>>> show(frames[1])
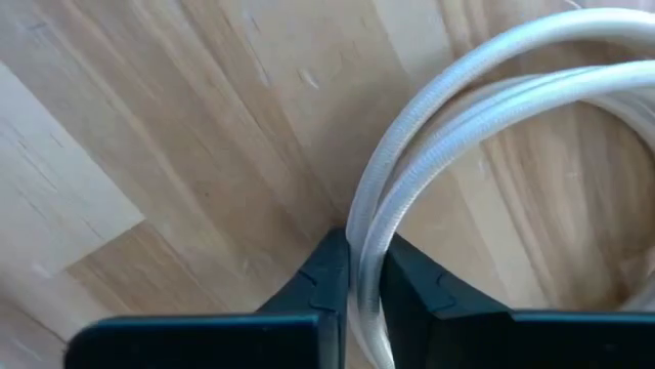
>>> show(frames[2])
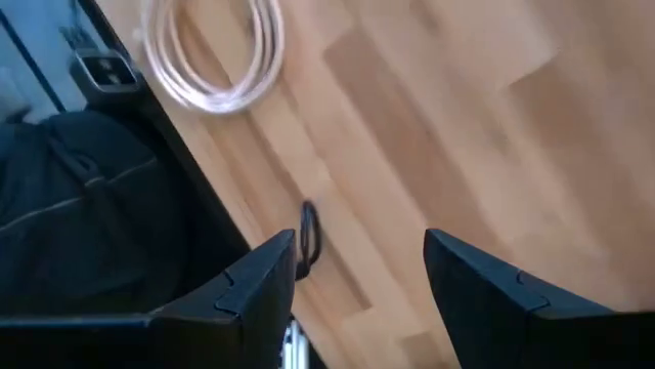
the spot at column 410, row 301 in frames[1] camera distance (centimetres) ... 6.9
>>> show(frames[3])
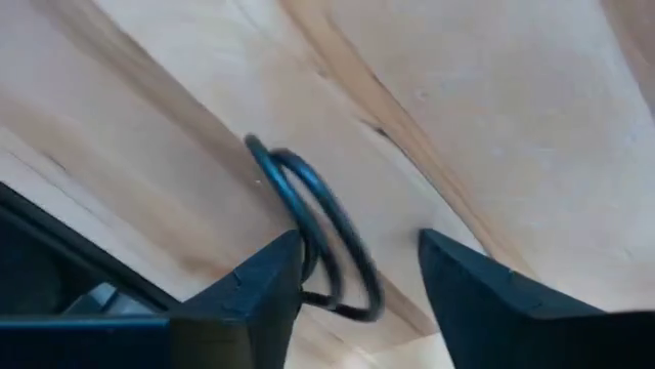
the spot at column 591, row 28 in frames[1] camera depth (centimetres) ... 8.8
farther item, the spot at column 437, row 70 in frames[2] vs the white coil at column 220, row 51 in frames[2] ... white coil at column 220, row 51 in frames[2]
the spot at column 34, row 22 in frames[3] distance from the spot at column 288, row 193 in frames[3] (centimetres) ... 9.0
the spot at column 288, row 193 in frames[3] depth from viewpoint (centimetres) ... 10.6
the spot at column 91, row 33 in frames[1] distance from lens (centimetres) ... 7.7
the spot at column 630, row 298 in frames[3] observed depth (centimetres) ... 11.9
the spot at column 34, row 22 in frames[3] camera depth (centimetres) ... 9.7
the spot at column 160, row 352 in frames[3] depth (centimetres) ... 3.5
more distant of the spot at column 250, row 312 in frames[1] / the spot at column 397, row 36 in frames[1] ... spot at column 250, row 312 in frames[1]
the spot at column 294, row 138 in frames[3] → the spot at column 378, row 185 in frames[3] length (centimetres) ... 3.1
